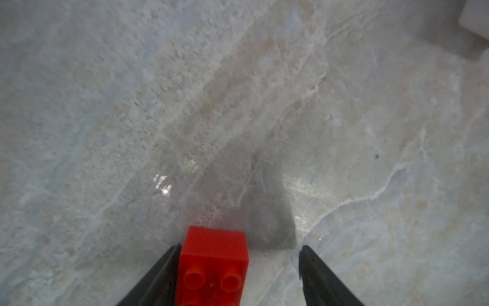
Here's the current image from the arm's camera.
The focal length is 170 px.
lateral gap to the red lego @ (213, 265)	1.2 centimetres to the left
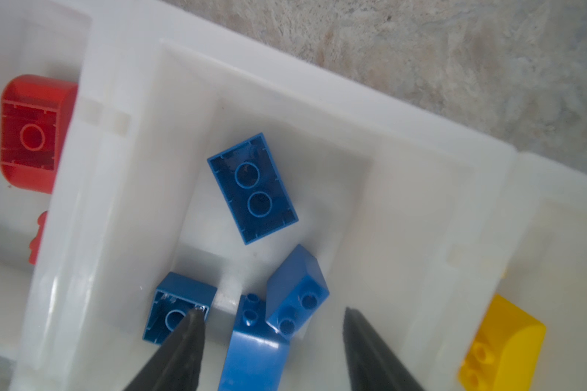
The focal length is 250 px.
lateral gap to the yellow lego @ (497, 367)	12.1 centimetres to the right
